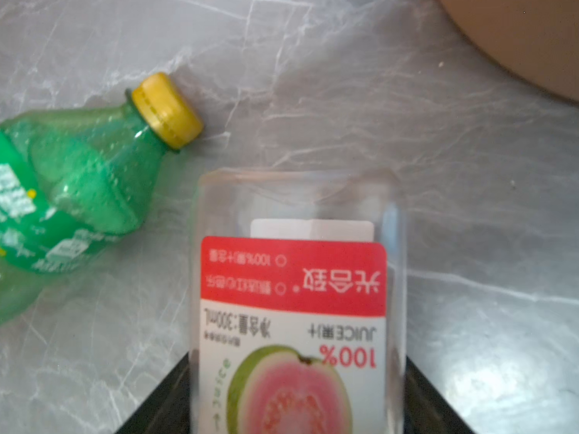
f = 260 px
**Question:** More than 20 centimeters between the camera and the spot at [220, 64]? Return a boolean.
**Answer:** False

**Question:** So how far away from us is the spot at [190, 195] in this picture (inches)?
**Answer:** 5.4 inches

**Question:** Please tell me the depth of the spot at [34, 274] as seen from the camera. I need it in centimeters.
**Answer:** 11.5 centimeters

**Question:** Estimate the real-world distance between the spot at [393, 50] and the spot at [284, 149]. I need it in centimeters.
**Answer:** 6.1 centimeters

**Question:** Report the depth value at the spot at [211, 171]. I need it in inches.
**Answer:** 5.3 inches

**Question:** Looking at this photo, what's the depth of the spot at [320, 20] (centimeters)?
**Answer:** 12.1 centimeters

